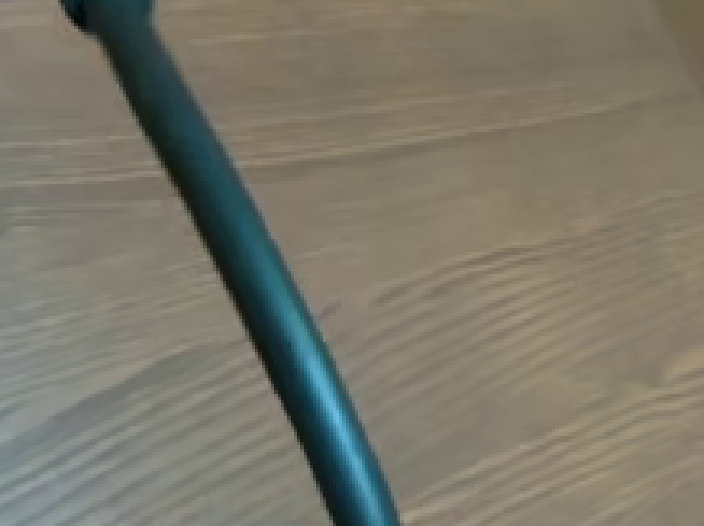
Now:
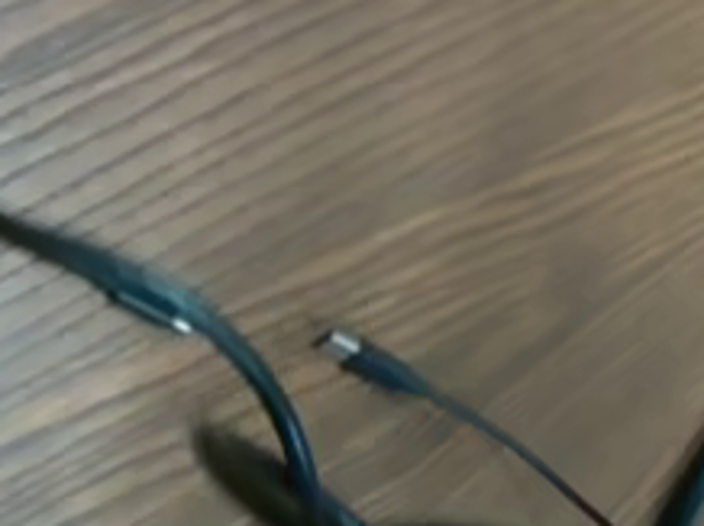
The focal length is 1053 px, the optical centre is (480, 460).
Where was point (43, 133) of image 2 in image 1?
out of view
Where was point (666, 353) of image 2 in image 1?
out of view
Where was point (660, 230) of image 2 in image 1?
out of view
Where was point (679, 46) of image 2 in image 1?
[531, 404]
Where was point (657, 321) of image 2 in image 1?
out of view
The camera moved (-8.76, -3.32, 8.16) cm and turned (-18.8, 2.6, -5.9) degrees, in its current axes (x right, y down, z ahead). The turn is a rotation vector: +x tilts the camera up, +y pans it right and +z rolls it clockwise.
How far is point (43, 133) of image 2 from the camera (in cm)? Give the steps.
Same point in image 1: out of view, so can't triangulate
Depth ≈ 33.5 cm
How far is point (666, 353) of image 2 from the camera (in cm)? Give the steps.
Same point in image 1: out of view, so can't triangulate
Depth ≈ 54.5 cm
